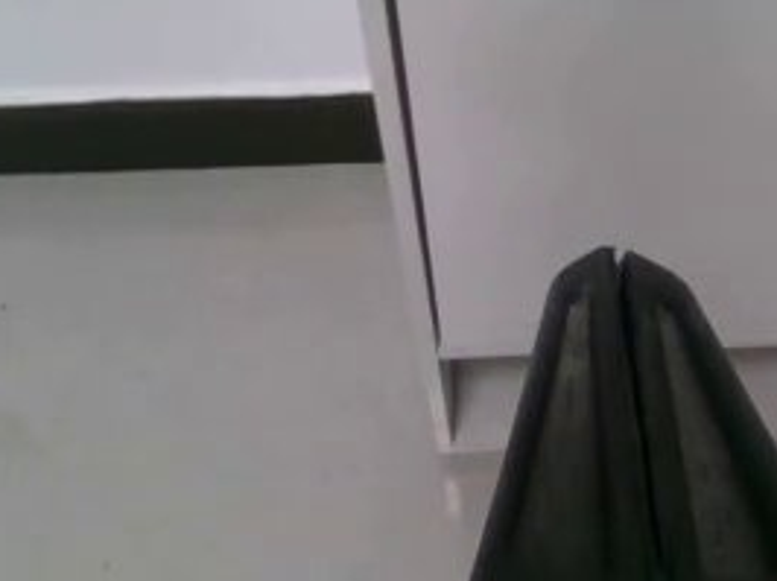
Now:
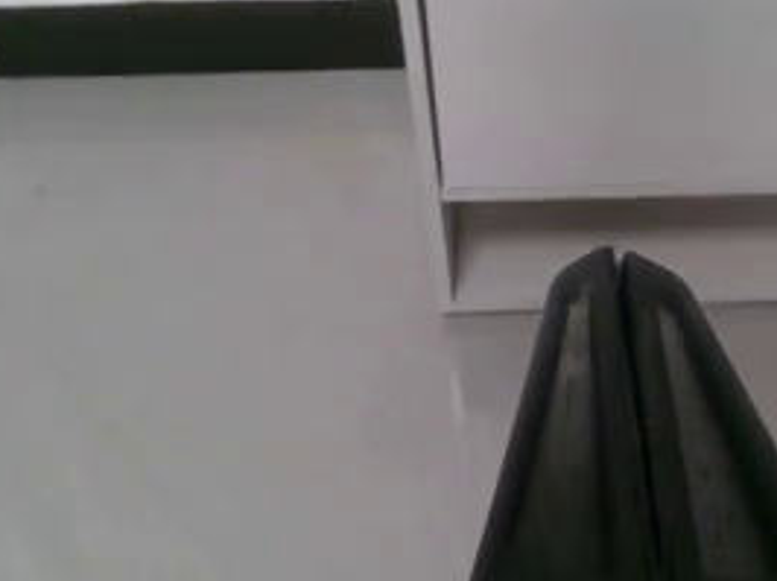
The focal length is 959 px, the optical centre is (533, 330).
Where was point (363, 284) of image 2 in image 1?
[350, 419]
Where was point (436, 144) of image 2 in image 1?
[426, 311]
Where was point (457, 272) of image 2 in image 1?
[455, 413]
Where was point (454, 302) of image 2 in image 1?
[452, 443]
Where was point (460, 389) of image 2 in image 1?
[455, 545]
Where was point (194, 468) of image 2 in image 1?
out of view
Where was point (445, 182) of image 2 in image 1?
[437, 344]
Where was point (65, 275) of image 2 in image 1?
[23, 409]
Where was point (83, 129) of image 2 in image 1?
[46, 237]
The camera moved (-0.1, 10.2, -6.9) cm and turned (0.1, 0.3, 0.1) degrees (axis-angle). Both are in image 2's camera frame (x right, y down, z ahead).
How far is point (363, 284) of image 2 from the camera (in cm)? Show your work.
In image 1: (350, 419)
Lens distortion: small
Without the rotation = (350, 419) rotated by (-0.1, -0.3, -0.1) degrees = (345, 421)
Shift in y = 421 - 284 = 137 px
Pixels from centre = 421 - 330 = 91 px
Depth = (focal length · move down - pixels from centre · move ahead) / shift = (959 · 10.2 - 91 · (-6.9)) / 137 = (9781.8 - (-627.9)) / 137 = 10409.7 / 137 = 76.0 cm
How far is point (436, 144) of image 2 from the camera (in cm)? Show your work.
In image 1: (426, 311)
Lens distortion: small
Without the rotation = (426, 311) rotated by (-0.1, -0.3, -0.1) degrees = (421, 313)
Shift in y = 313 - 144 = 169 px
Pixels from centre = 313 - 330 = -17 px
Depth = (focal length · move down - pixels from centre · move ahead) / shift = (959 · 10.2 - (-17) · (-6.9)) / 169 = (9781.8 - 117.3) / 169 = 9664.5 / 169 = 57.2 cm
